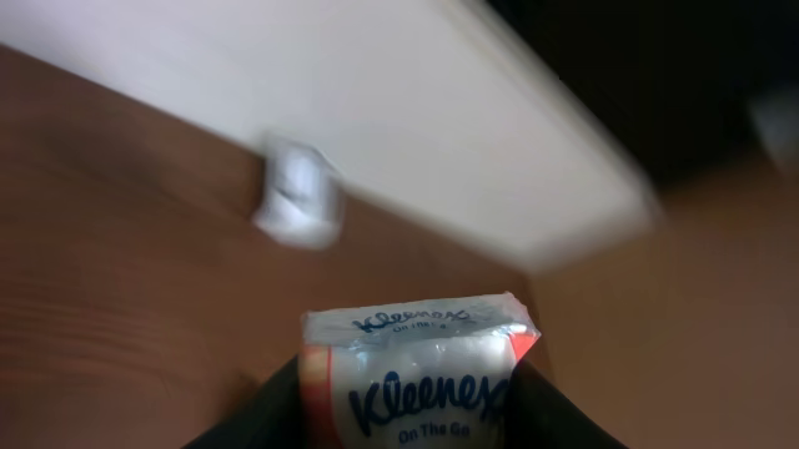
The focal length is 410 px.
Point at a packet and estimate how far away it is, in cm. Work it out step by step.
Pixel: (406, 363)
Opposite edges: (302, 387), (512, 369)
Apparent span = sqrt((512 - 302)^2 + (387 - 369)^2) = 211 px
Real span ≈ 3.9 cm
Depth = focal length * real span / apparent span = 410 * 3.9 / 211 = 7.6 cm
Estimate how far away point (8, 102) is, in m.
0.428
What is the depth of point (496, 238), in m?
1.034
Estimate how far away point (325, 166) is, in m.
0.619
